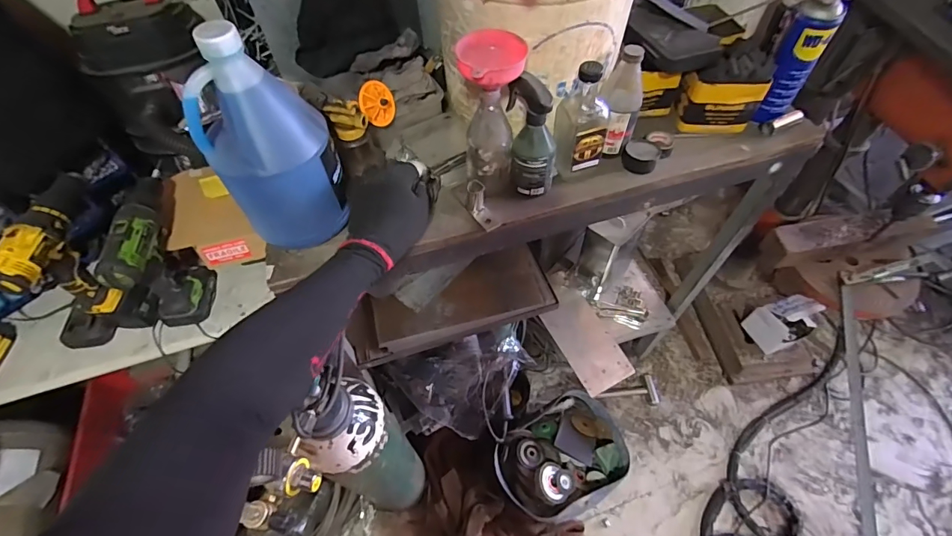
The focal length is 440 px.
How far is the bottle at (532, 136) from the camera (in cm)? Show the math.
Edge pixels: (528, 72), (533, 197)
Actual span ~ 17.5 cm
Apparent span = sqrt((533 - 528)**2 + (197 - 72)**2) = 125 px
Distance from the camera = focal length * actual span / apparent span = 440 * 17.5 / 125 = 61.6 cm
